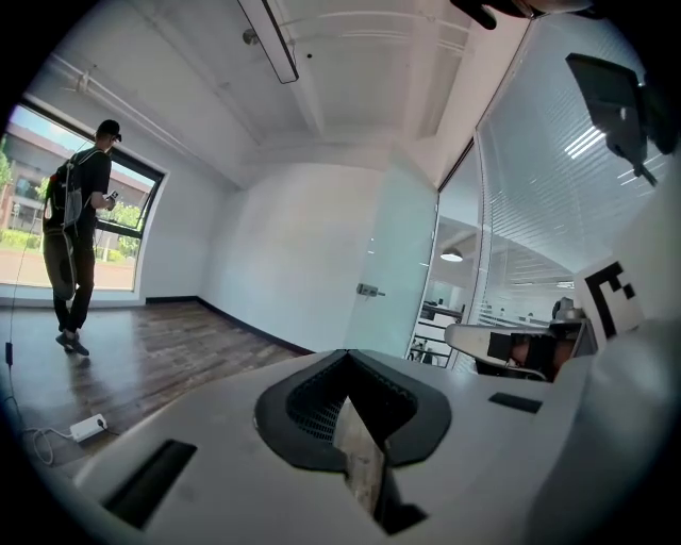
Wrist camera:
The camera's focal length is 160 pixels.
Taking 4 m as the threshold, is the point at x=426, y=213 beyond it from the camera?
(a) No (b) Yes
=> (a) No
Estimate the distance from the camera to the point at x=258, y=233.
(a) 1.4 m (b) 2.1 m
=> (b) 2.1 m
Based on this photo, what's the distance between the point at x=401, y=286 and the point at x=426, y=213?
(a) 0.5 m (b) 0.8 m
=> (b) 0.8 m
